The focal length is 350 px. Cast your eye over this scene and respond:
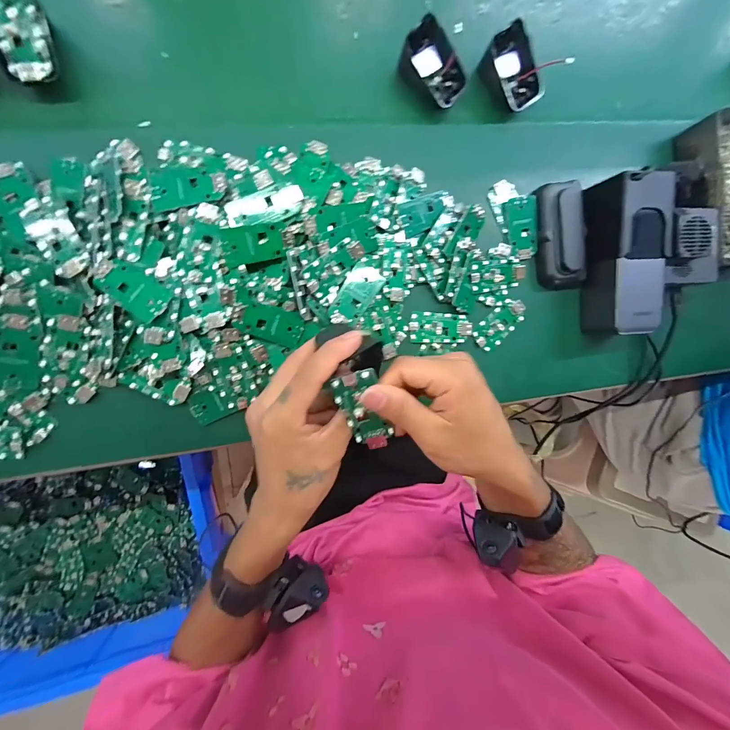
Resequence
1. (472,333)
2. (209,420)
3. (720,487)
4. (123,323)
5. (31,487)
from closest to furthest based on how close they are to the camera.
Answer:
(123,323) → (209,420) → (472,333) → (720,487) → (31,487)

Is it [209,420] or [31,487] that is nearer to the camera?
[209,420]

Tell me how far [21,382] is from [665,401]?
830mm

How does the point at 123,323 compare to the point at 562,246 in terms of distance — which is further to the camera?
the point at 562,246

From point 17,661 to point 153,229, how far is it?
2.779 feet

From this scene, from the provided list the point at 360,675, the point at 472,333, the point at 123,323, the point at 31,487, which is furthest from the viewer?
the point at 31,487

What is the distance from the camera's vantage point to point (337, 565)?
37.4 cm

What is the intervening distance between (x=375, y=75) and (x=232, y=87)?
0.185 meters

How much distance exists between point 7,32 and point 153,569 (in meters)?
0.746

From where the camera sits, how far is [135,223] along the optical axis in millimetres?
292

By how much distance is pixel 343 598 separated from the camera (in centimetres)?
35.6

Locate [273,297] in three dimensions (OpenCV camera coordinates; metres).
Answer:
(-0.084, -0.062, 0.317)

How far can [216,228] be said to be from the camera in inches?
11.76

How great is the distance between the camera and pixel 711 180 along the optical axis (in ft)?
1.222

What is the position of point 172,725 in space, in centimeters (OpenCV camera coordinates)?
(-13.2, 24.7, 23.8)

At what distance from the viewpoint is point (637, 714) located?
0.198 meters

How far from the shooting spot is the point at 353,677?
0.867 feet

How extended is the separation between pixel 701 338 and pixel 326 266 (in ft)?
1.734

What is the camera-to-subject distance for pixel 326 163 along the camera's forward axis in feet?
1.070

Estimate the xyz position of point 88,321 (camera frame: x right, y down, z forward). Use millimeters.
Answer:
(-238, -37, 298)

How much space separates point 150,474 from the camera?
0.649 m

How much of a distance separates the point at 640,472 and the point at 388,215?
0.635m

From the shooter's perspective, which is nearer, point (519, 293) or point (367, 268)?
point (367, 268)
